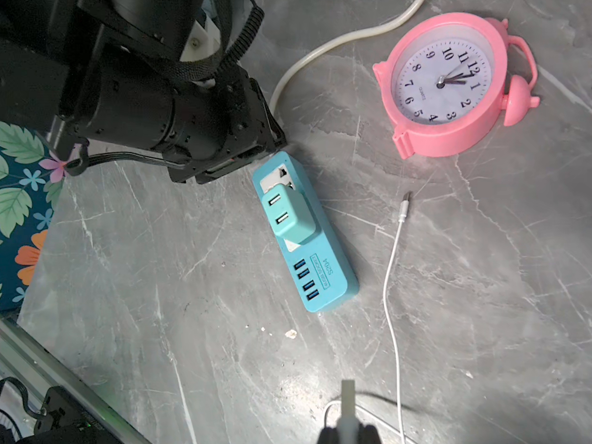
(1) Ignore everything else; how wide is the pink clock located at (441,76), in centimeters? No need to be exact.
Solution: 14 centimeters
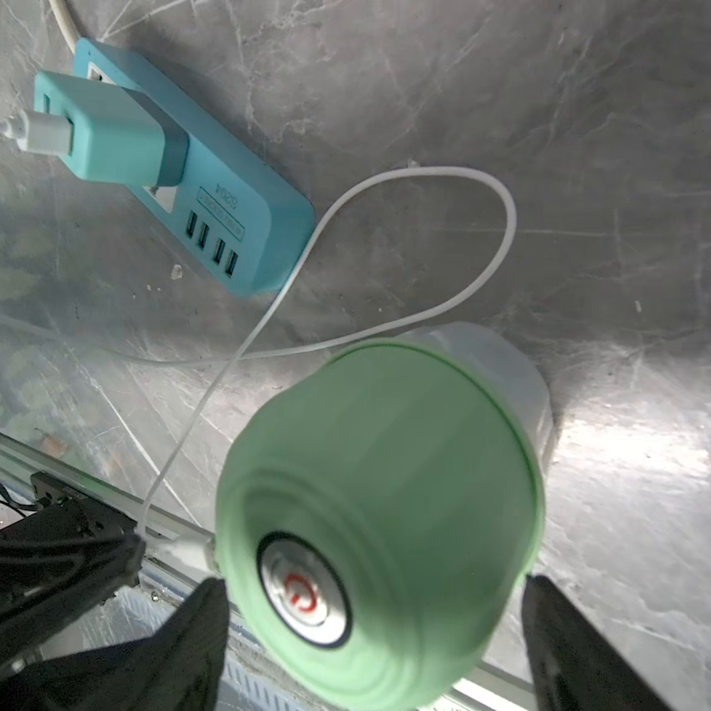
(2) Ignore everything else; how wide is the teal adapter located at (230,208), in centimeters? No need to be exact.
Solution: 6 centimeters
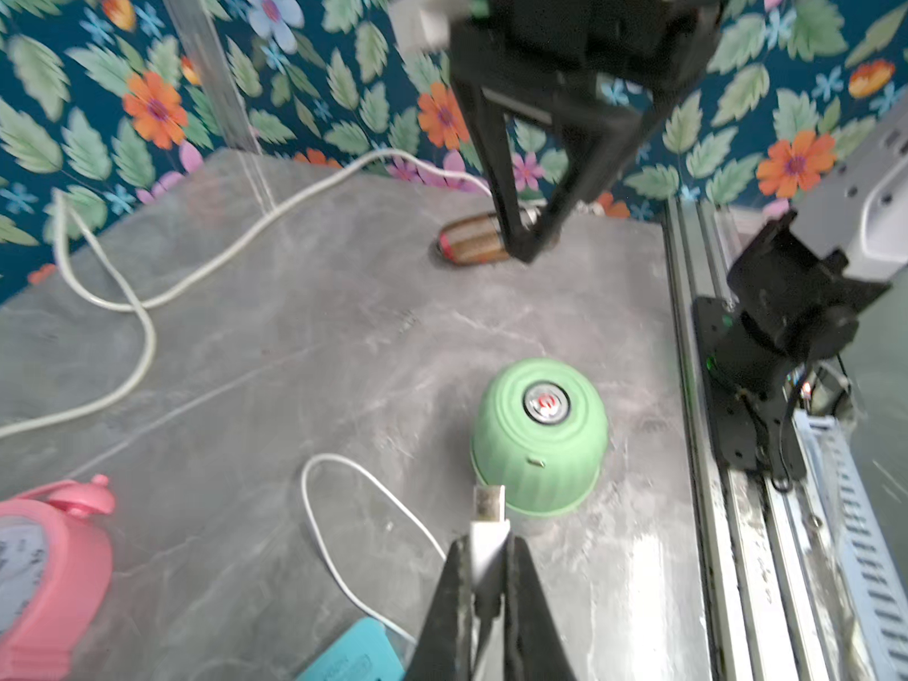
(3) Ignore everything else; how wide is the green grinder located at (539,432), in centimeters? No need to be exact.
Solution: 8 centimeters
